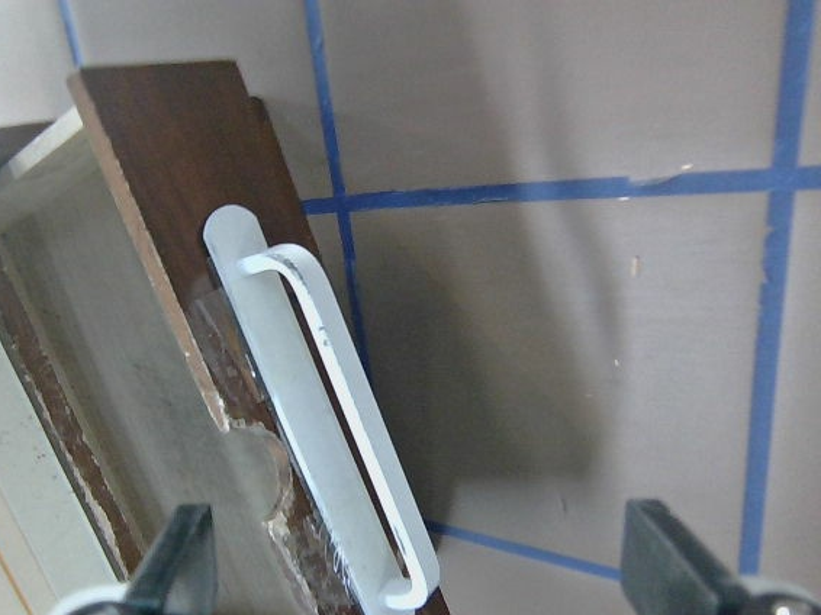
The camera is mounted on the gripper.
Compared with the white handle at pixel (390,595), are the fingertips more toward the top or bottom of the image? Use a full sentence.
The fingertips are nearer the top of the image than the white handle at pixel (390,595).
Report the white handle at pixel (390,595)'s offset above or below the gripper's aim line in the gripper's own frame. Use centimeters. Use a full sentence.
In the gripper's frame, the vertical correction needed to align with the white handle at pixel (390,595) is 9 cm down.
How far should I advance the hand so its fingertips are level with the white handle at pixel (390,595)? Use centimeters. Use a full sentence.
The approach depth from the fingertips to the white handle at pixel (390,595) is about 12 cm.
